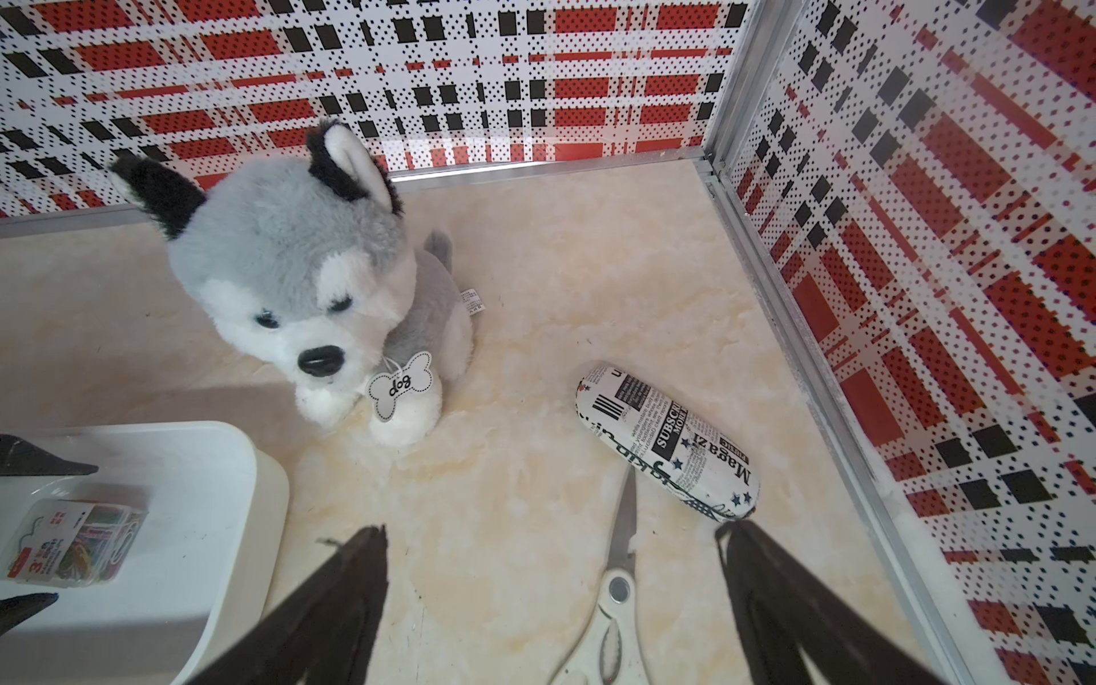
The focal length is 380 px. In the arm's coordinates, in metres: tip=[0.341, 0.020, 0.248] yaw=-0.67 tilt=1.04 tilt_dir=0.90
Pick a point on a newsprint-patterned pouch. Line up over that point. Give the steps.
Newsprint-patterned pouch: at (664, 440)
Spot straight below the gripper: (554, 588)
Error right in the picture ≈ 0.088 m
Error up in the picture ≈ 0.092 m
Picture right, in the arm's axes = (cos(yaw), sin(yaw)) = (cos(-0.67), sin(-0.67)) = (0.784, -0.621)
Picture up, in the arm's axes = (-sin(yaw), cos(yaw)) = (0.621, 0.784)
Move = error right · picture right + error up · picture up = 0.088 · (0.784, -0.621) + 0.092 · (0.621, 0.784) = (0.126, 0.017) m
Goal = tip + move = (0.341, 0.020) + (0.126, 0.017) = (0.467, 0.037) m
Length of the move = √(0.126² + 0.017²) = 0.127 m
Lined up before moving (within 0.02 m)? 0.127 ≥ 0.02, so no
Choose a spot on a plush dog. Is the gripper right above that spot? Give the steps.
Plush dog: at (307, 278)
Spot straight below the gripper: (554, 588)
Error right in the picture ≈ -0.119 m
Error up in the picture ≈ 0.112 m
Picture right, in the arm's axes = (cos(yaw), sin(yaw)) = (cos(-0.67), sin(-0.67)) = (0.784, -0.621)
Picture up, in the arm's axes = (-sin(yaw), cos(yaw)) = (0.621, 0.784)
Move = error right · picture right + error up · picture up = -0.119 · (0.784, -0.621) + 0.112 · (0.621, 0.784) = (-0.024, 0.162) m
Goal = tip + move = (0.341, 0.020) + (-0.024, 0.162) = (0.317, 0.182) m
Length of the move = √((-0.024)² + 0.162²) = 0.164 m
Lined up (within 0.02 m)? 0.164 ≥ 0.02, so no
